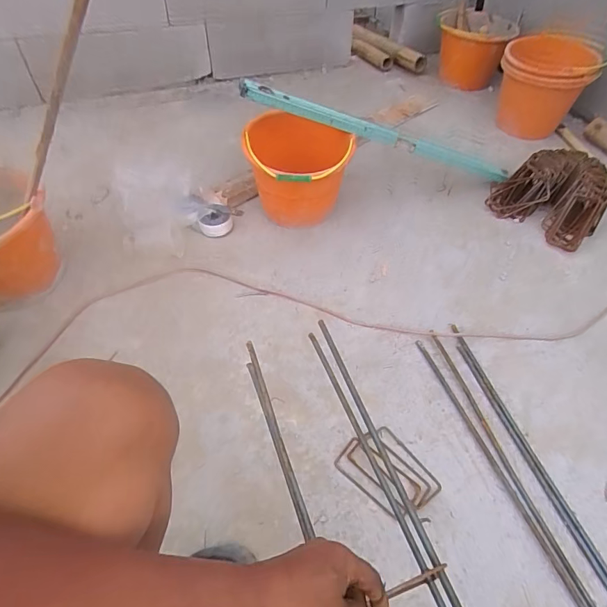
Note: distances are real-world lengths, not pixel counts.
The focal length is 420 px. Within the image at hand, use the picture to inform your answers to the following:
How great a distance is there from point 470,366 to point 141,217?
932 mm

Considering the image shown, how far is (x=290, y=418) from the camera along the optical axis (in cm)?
83.1

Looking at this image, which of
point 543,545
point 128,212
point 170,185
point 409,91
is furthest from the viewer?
point 409,91

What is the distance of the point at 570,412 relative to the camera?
839 millimetres

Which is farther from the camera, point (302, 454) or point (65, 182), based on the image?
point (65, 182)

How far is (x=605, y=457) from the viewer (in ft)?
2.555

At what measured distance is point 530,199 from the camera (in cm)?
122.2

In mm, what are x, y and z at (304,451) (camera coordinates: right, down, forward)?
(3, 277, 783)

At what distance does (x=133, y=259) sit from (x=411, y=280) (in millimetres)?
732

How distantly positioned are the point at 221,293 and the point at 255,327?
14.1 cm

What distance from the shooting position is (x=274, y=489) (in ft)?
2.408

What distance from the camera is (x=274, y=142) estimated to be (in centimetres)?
117.4

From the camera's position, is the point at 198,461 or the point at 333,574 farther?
the point at 198,461

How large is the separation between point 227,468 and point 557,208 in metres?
1.134

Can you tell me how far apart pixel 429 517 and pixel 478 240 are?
74.8cm

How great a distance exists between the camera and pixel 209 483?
75.3 centimetres

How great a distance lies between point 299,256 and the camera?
110.6 cm

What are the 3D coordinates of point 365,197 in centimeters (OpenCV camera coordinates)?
(20.1, -34.4, 135.4)

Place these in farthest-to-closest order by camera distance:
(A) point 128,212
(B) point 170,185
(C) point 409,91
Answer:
(C) point 409,91 → (B) point 170,185 → (A) point 128,212

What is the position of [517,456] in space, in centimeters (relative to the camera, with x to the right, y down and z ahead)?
(40.4, 28.8, 77.4)

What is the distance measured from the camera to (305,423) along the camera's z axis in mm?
825

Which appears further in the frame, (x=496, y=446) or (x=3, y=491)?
(x=496, y=446)

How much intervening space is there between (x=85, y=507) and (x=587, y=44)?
190.1 cm
